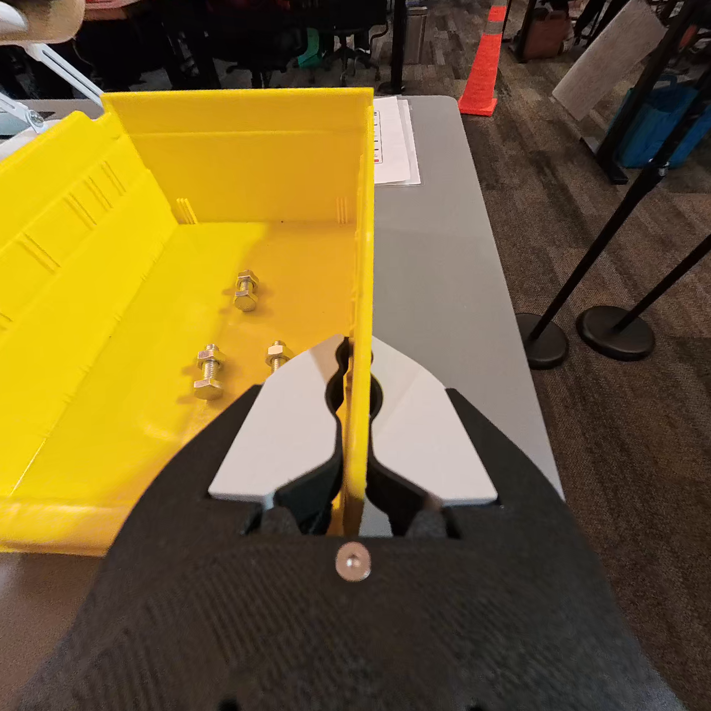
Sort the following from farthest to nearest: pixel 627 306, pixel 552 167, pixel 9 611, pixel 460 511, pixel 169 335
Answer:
pixel 552 167
pixel 627 306
pixel 169 335
pixel 9 611
pixel 460 511

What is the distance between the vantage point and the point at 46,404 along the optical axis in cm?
18.1

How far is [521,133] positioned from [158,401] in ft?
9.149

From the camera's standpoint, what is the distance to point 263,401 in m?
0.090

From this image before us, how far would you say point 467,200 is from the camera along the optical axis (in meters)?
0.321

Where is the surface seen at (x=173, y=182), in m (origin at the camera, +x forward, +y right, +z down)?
(0.270, -0.165, -0.156)

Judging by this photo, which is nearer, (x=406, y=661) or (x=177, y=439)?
(x=406, y=661)

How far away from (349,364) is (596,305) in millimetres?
1442

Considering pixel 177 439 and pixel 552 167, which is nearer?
pixel 177 439

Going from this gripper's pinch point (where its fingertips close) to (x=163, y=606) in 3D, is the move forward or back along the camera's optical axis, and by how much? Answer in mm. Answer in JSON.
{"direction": "back", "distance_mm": 101}

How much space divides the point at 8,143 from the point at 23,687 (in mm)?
664

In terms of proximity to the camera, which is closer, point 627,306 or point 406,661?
point 406,661

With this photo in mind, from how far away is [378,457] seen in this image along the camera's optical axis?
0.240 ft

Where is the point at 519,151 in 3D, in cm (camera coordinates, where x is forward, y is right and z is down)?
(193.1, 106.3, -132.2)

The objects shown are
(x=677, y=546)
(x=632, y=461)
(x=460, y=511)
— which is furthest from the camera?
(x=632, y=461)

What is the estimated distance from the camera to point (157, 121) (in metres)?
0.234

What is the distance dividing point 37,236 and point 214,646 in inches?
9.78

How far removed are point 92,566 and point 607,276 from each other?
1.709 meters

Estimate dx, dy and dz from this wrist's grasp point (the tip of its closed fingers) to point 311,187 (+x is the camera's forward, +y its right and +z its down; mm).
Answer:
(130, -40, -148)

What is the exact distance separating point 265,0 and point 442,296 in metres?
1.894

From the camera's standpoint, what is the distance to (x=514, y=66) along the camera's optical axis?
291.5 cm

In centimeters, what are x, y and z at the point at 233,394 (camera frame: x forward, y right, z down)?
(19.7, -8.1, 2.6)

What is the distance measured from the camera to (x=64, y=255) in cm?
19.5

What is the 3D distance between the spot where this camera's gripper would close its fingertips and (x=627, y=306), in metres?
1.499

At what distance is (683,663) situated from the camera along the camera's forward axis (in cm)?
62.9

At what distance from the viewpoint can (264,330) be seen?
0.740ft

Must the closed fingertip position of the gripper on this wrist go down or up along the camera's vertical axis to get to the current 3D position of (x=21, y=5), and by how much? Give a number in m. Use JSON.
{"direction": "up", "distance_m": 0.315}
